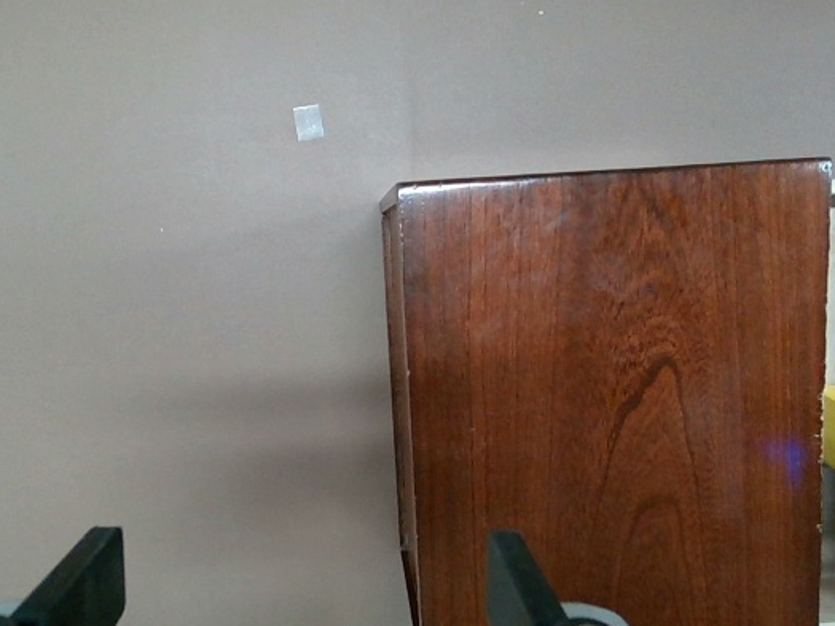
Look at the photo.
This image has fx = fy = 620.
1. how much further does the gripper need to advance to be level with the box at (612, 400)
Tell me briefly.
21.3cm or so.
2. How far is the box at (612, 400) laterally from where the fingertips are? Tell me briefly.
Should be 17.3cm right.
